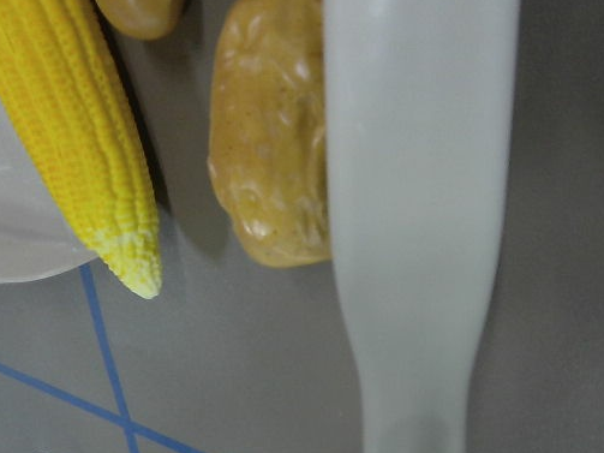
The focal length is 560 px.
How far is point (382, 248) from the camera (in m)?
0.10
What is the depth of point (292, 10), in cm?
15.7
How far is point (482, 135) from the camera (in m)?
0.10
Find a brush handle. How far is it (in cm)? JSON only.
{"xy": [422, 37], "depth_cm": 9.1}
